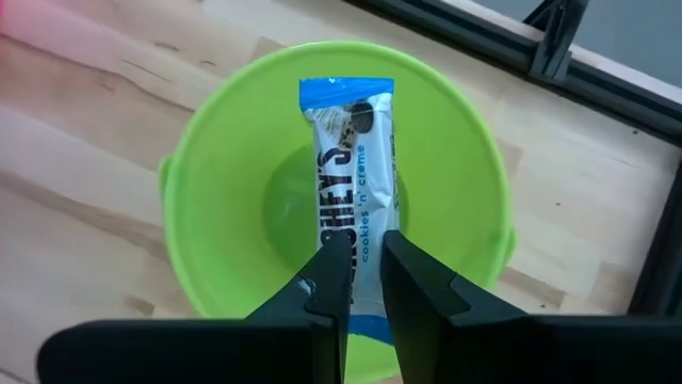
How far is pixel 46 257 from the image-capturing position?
10.06 inches

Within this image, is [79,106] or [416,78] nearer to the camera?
[416,78]

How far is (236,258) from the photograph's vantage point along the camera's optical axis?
0.640 ft

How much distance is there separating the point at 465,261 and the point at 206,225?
12.6 centimetres

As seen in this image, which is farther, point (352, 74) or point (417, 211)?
point (417, 211)

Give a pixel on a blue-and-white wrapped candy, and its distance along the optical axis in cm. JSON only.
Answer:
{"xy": [352, 149], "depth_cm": 11.1}

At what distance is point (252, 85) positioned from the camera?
0.527 feet

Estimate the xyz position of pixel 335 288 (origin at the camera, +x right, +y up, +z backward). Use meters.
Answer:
(-0.001, -0.019, -0.068)

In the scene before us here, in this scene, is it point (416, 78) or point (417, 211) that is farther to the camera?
point (417, 211)

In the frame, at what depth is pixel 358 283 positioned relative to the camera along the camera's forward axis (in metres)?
0.104

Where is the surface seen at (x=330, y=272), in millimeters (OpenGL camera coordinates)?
(-2, -18, -76)

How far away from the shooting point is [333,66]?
6.38 inches

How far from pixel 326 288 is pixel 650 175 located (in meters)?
0.313

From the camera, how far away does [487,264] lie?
148mm

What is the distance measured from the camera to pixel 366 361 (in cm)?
14.4

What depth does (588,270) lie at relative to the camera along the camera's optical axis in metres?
0.259

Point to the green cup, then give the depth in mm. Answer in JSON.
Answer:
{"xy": [213, 160], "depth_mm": 173}

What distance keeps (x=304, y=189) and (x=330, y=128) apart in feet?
0.481
